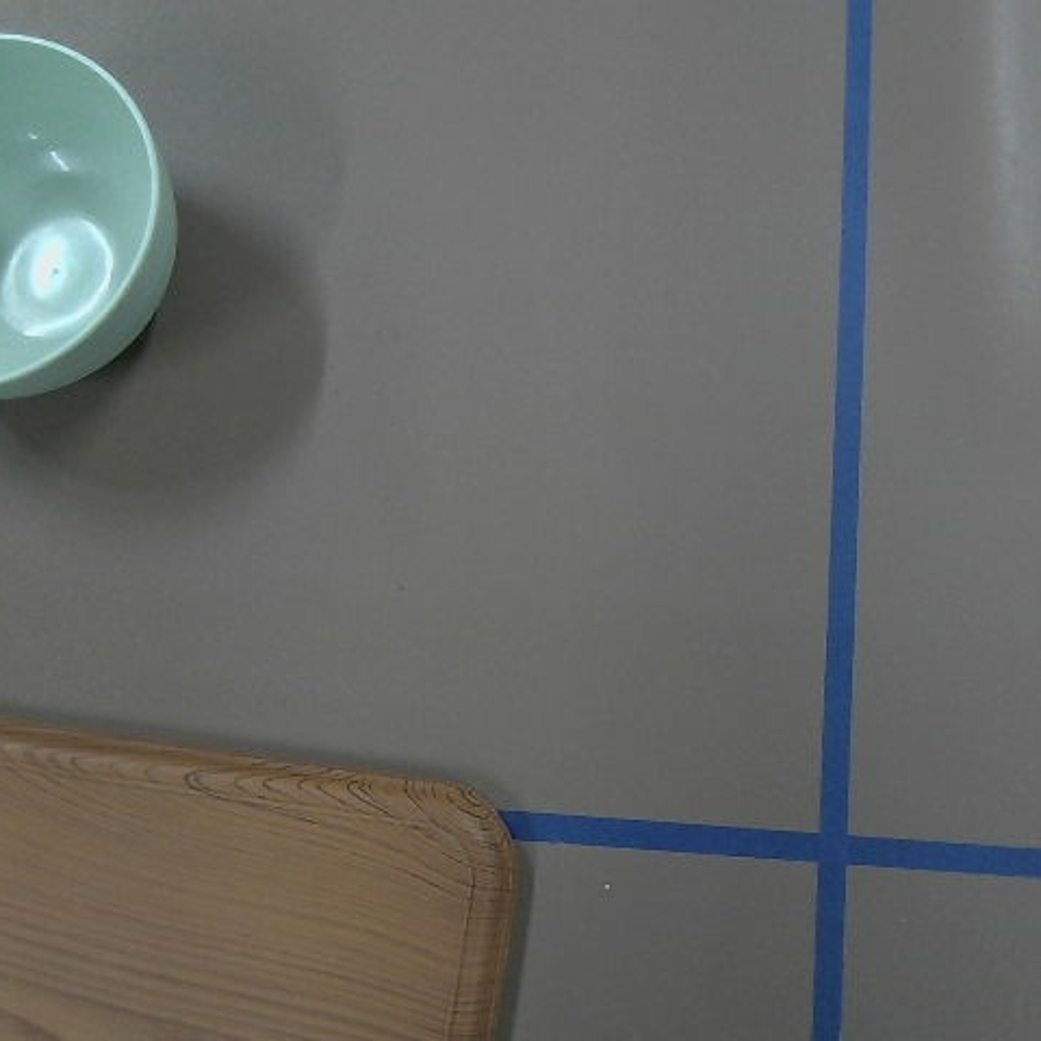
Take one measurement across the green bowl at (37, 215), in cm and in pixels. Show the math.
Physical span ≈ 12.2 cm
Edge pixels: (58, 44), (58, 389)
Span in pixels = 389 - 44 = 345 px
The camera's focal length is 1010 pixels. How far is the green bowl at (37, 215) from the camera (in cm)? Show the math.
Depth = focal length × physical span / span in pixels = 1010 × 12.2 / 345 = 35.7 cm
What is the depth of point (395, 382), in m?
0.390
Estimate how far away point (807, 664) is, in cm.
36.6
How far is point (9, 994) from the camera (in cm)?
34.2
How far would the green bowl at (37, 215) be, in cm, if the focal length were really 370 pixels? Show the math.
Depth = focal length × physical span / span in pixels = 370 × 12.2 / 345 = 13.1 cm
